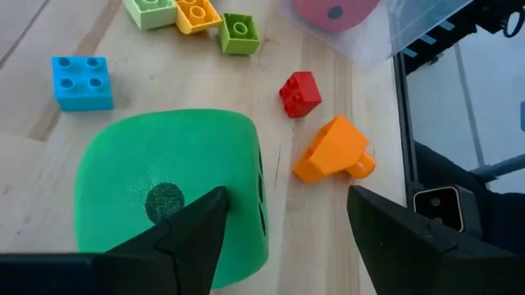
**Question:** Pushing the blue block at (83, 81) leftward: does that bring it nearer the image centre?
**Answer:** No.

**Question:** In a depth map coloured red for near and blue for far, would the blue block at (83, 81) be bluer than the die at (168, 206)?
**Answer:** Yes.

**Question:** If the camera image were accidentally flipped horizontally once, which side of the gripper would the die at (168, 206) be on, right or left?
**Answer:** Right.

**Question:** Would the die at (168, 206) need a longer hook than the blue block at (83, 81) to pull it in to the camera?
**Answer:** No.

